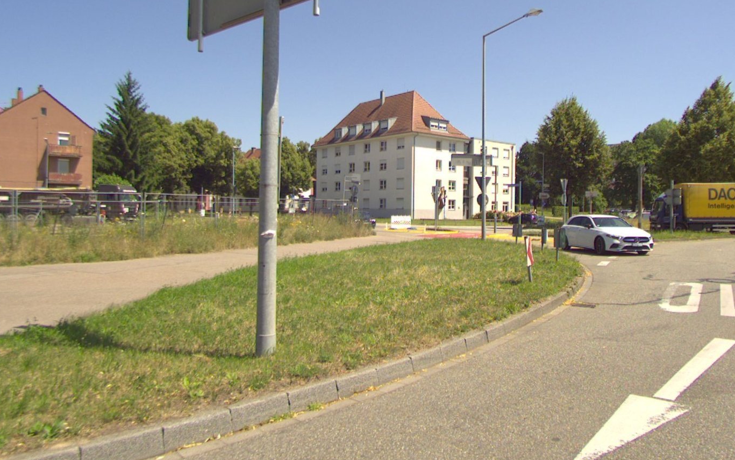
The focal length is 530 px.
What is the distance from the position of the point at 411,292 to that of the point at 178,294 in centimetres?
400

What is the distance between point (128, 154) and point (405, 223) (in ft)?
145

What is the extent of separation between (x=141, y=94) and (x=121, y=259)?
6275 cm

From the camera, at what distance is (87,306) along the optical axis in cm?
856

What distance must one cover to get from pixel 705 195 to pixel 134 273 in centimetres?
3807

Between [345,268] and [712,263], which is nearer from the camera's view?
[345,268]

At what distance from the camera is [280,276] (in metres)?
11.7

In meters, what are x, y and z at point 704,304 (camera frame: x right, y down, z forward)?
(5.39, 1.14, 8.65)

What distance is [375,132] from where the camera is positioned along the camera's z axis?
259 feet

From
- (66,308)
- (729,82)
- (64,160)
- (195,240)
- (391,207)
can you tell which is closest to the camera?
(66,308)

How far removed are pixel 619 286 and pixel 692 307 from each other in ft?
6.99

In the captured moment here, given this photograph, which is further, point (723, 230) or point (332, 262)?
point (723, 230)

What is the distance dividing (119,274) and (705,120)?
45433 mm

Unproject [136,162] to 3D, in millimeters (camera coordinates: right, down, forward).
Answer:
(-30303, -8558, 69605)

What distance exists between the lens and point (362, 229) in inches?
1132

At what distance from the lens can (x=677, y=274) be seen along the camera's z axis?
40.6 feet

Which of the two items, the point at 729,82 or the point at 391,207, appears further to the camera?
the point at 391,207

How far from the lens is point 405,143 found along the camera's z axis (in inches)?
2913

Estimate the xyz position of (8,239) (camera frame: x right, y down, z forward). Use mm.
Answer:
(-9433, 244, 14006)

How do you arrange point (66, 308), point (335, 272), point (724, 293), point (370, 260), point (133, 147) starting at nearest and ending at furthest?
point (66, 308), point (724, 293), point (335, 272), point (370, 260), point (133, 147)

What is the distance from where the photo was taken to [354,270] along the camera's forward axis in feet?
42.1

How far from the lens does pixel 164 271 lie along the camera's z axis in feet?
42.0

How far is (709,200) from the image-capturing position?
37.0 m
